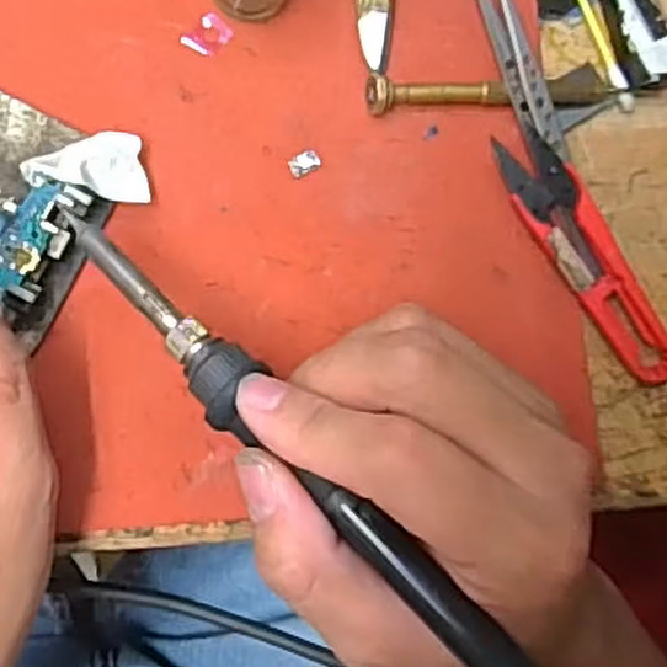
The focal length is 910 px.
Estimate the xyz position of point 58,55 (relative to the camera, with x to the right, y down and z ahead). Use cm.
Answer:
(-9.7, -9.7, 30.2)

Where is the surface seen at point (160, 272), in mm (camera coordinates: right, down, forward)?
(-60, -21, 306)

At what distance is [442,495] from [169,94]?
0.561 ft

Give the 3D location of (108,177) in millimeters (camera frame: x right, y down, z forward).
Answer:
(-75, -52, 291)

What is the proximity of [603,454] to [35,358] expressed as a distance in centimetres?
20.1

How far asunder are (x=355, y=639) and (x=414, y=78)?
194mm

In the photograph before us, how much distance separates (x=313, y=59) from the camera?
1.058 feet

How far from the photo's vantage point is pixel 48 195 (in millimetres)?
282

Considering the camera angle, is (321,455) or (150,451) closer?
(321,455)

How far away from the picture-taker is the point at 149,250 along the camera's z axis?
306mm

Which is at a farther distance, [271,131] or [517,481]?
[271,131]

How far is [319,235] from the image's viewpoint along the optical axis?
1.049 feet

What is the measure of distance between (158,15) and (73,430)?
0.488 feet

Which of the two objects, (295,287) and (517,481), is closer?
(517,481)

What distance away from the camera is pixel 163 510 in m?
0.300

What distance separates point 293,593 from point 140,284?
95 millimetres

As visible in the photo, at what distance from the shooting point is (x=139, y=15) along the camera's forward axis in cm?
31.1

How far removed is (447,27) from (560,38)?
4.7cm

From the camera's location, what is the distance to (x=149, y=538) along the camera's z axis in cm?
30.3

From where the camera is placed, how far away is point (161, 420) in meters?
0.302

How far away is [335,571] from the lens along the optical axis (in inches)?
9.80
